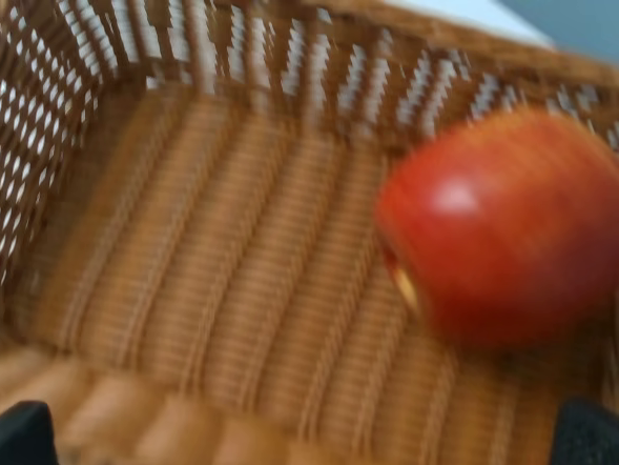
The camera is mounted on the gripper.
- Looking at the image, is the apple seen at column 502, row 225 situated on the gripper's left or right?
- Right
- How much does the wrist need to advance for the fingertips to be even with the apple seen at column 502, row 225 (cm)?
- 10 cm
